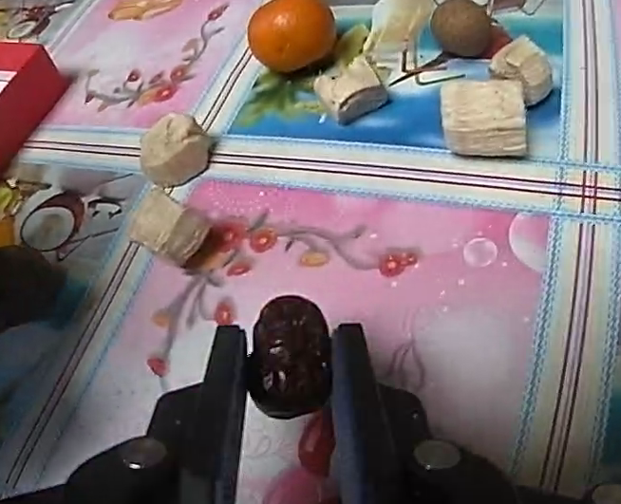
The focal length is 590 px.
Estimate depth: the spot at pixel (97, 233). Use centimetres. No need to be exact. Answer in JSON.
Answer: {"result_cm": 21}
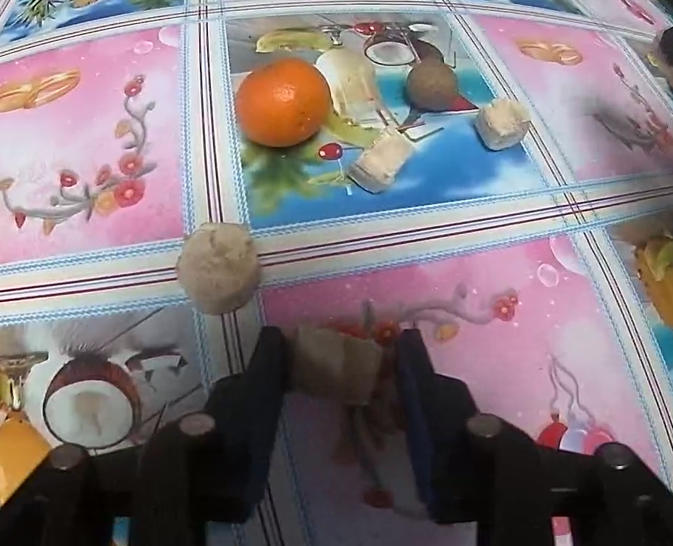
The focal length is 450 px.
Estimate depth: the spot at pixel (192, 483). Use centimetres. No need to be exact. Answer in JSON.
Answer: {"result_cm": 7}
